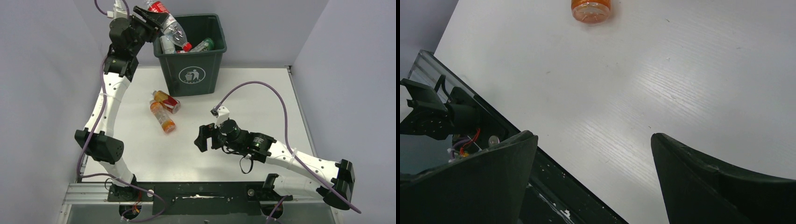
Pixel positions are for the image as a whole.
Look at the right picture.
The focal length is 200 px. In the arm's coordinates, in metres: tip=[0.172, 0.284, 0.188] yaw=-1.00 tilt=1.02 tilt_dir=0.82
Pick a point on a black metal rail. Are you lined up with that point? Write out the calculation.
Black metal rail: at (554, 182)
Where the gripper would land, going straight down: (638, 133)
Offset right in the picture ≈ -0.153 m
Offset up in the picture ≈ -0.091 m
Picture right, in the arm's axes = (cos(yaw), sin(yaw)) = (cos(-1.00), sin(-1.00)) = (0.540, -0.841)
Picture up, in the arm's axes = (-sin(yaw), cos(yaw)) = (0.841, 0.540)
Move = offset right × picture right + offset up × picture up = -0.153 × (0.540, -0.841) + (-0.091) × (0.841, 0.540) = (-0.159, 0.080) m
Target = tip + move = (0.172, 0.284) + (-0.159, 0.080) = (0.013, 0.364) m
Distance to move = √((-0.159)² + 0.080²) = 0.178 m
Lined up (within 0.02 m)? 0.178 ≥ 0.02, so no
